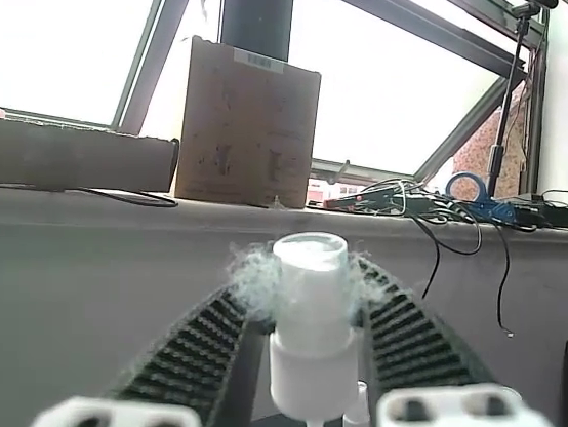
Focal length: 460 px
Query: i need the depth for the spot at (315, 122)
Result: The spot at (315, 122) sits about 61.3 centimeters away.
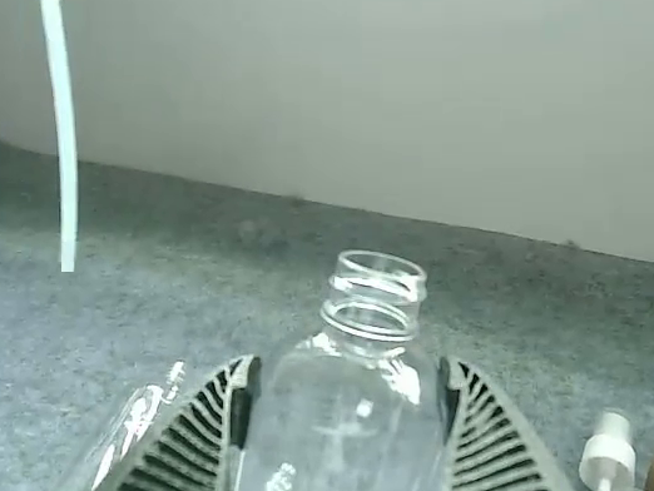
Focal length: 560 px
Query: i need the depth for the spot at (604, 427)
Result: The spot at (604, 427) sits about 26.7 centimeters away.
